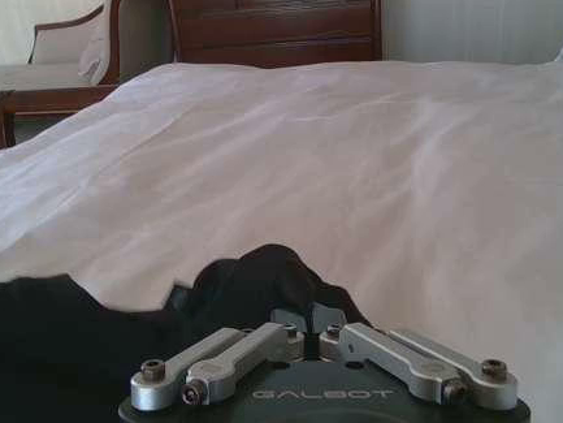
Work out how far the spot at pixel (27, 194) is from the camera's viewpoint. Measure in cm. No need to be exact.
Answer: Around 62 centimetres.
What's the distance from my viewpoint to the spot at pixel (173, 91), in cm? No need to be exact.
Answer: Around 105 centimetres.
Which one is less deep in the scene, the spot at pixel (386, 180) or the spot at pixel (327, 100)?
Answer: The spot at pixel (386, 180).
what depth is the spot at pixel (211, 70) at
Measure in cm. No need to be exact.
Answer: Around 121 centimetres.
Kindly provide the distance between the spot at pixel (211, 70) and the spot at pixel (151, 67). Measure in cm. No need to be exact.
Answer: Around 194 centimetres.
Could you figure out which of the spot at pixel (421, 275) and the spot at pixel (151, 67) is farther away?
Answer: The spot at pixel (151, 67).
Let me check the distance from the spot at pixel (173, 91) to the spot at pixel (327, 100). Measure in cm. No need to be exact.
Answer: Around 36 centimetres.
How far does the spot at pixel (27, 194) sit from the spot at pixel (386, 180), in cm? No need to be exact.
Answer: Around 43 centimetres.
